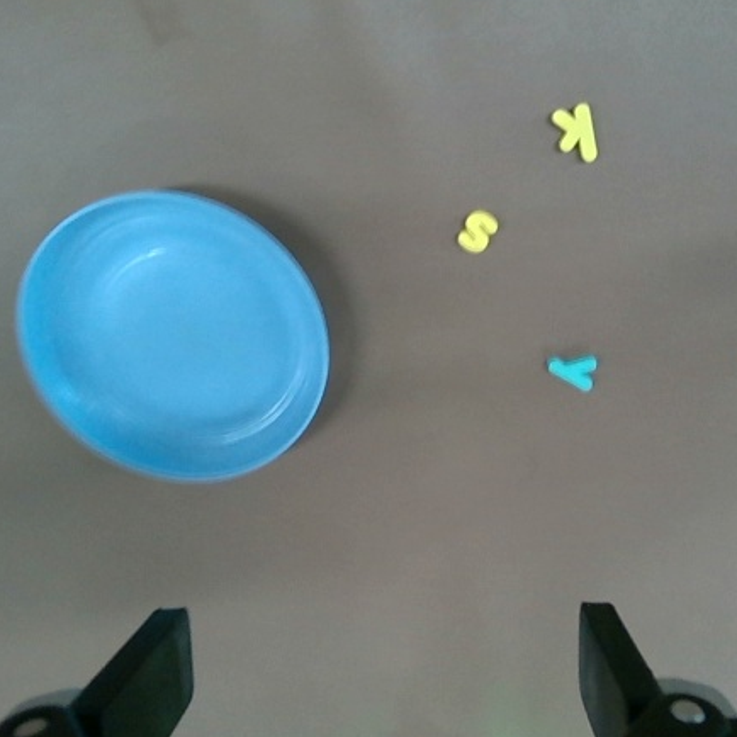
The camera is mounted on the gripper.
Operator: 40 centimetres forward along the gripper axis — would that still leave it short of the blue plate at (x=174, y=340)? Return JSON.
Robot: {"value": false}
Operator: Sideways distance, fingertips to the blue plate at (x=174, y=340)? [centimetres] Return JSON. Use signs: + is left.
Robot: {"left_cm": 16.2}
